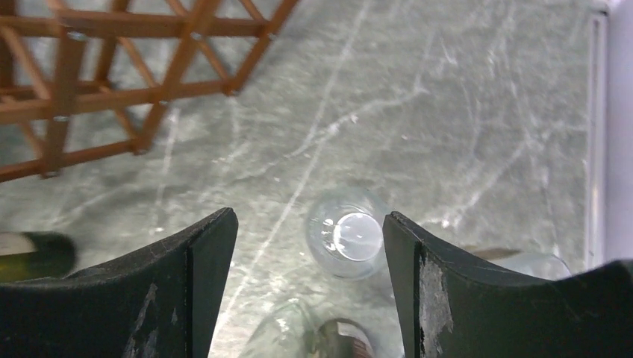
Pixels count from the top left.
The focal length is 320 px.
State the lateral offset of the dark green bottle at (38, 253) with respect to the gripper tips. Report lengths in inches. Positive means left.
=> 13.2
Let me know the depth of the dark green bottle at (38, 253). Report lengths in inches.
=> 15.1
